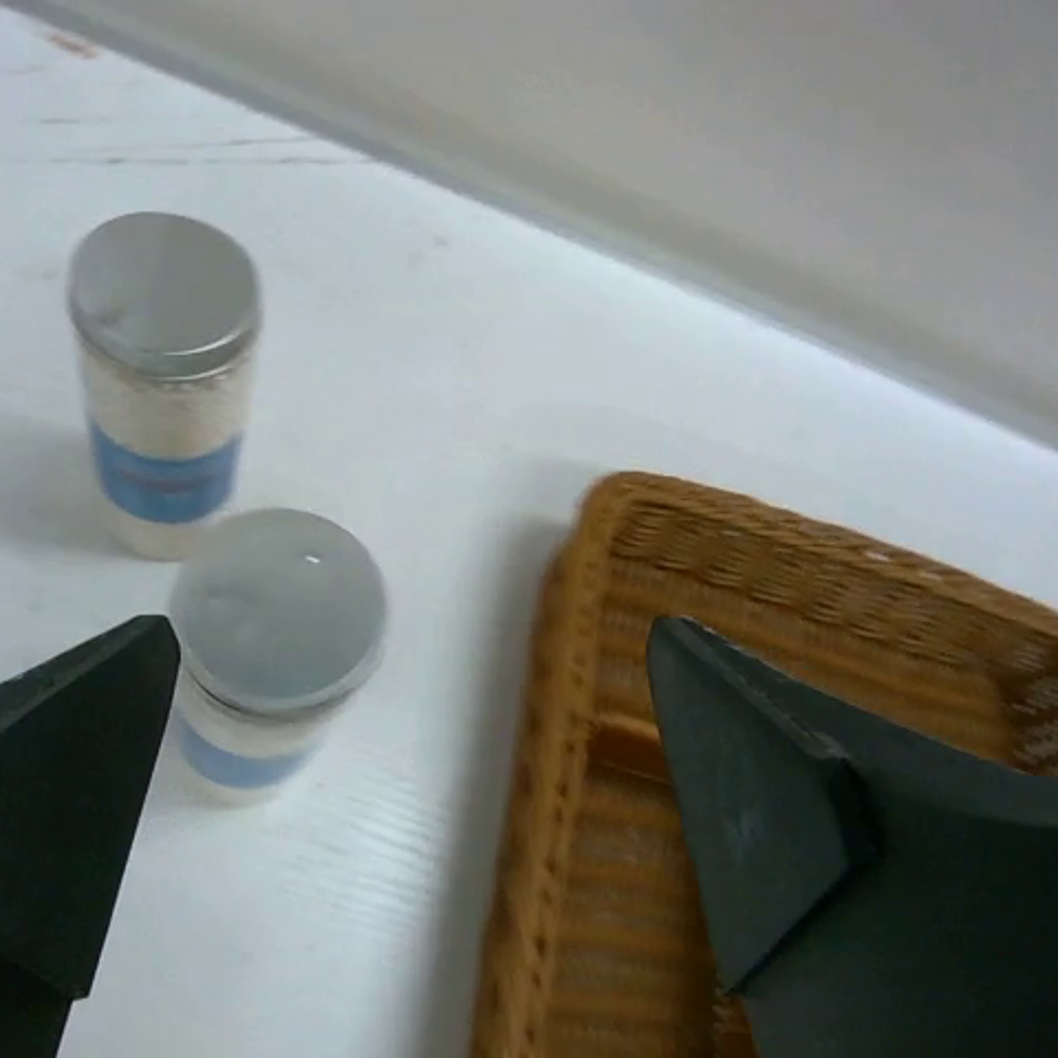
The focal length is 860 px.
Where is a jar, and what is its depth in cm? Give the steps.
Pixel: (166, 292)
Endpoints: (84, 385), (250, 385)
Size in the image = 250 - 84 = 166 px
Real size ≈ 5.2 cm
Depth = focal length × real size / size in the image = 860 × 5.2 / 166 = 26.9 cm
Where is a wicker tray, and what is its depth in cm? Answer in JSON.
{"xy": [596, 957], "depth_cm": 34.9}
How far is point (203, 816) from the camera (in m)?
0.339
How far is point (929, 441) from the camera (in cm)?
55.1
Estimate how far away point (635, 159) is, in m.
0.516
